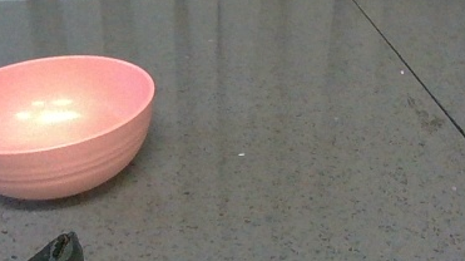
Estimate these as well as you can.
* **L/R offset from the gripper to the bowl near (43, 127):** left by 14.6 cm
* **the bowl depth value:** 36.8 cm
